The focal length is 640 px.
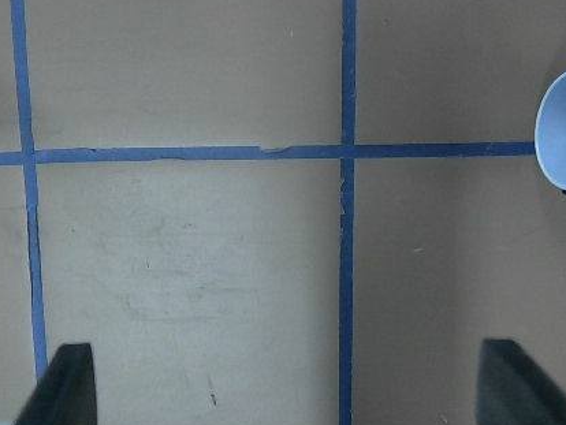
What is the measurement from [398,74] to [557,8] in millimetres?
115

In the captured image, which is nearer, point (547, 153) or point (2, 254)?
point (547, 153)

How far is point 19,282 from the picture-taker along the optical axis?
19.19 inches

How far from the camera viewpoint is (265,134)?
46.7 centimetres

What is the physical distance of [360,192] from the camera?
473 millimetres

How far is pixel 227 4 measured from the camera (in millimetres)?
452

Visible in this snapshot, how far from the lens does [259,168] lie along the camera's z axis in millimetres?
471

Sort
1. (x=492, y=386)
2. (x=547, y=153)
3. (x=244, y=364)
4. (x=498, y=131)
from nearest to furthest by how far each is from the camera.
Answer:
(x=492, y=386) < (x=547, y=153) < (x=498, y=131) < (x=244, y=364)

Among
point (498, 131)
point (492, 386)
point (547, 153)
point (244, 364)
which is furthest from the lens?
point (244, 364)

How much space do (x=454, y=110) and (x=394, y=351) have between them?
185 millimetres

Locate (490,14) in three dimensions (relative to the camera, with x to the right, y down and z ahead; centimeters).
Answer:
(14.3, -13.8, 45.1)

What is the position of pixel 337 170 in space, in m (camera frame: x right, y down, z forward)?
(0.039, -0.031, 0.470)

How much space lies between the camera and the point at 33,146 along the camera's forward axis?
1.541 feet

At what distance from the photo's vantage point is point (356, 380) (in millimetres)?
497

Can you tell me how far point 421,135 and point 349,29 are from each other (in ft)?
0.301

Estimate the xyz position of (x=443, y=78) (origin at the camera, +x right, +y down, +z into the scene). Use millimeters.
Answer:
(113, -95, 459)

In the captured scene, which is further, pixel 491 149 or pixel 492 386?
pixel 491 149

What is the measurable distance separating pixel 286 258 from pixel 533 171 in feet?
0.616

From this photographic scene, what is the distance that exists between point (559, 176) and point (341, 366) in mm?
207

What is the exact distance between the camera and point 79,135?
18.44 inches

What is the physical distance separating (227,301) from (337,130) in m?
0.152

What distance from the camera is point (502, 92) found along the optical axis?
460 millimetres

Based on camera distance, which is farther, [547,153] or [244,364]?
[244,364]
